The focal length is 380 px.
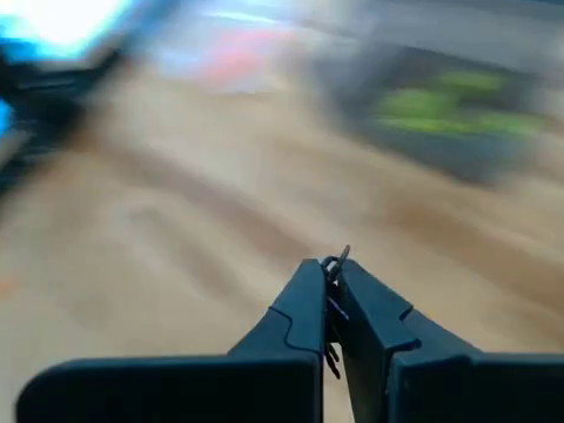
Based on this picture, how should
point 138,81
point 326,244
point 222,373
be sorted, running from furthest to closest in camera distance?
1. point 138,81
2. point 326,244
3. point 222,373

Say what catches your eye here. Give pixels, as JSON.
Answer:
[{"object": "tiny black spider-shaped trinket", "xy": [336, 259]}]

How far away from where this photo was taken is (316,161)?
383 millimetres

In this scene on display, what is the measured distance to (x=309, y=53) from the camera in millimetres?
460

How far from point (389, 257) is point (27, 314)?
0.416m

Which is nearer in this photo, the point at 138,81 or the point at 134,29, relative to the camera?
the point at 138,81

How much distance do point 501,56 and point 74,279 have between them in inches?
19.99

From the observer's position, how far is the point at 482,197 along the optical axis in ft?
0.983

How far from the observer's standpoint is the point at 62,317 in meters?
0.425

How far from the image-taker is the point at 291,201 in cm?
37.3

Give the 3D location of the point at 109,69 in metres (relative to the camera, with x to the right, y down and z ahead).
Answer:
(-0.270, -0.223, 0.608)

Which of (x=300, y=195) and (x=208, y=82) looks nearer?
(x=300, y=195)

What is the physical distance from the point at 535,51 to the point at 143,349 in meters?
0.459

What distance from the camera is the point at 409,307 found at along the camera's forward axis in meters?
0.076

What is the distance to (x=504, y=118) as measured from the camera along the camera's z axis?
32.0 centimetres

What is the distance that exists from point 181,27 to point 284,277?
1.536 feet

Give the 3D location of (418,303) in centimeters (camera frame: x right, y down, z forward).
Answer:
(10.4, 7.0, 28.4)

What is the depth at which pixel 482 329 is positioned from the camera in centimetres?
25.9
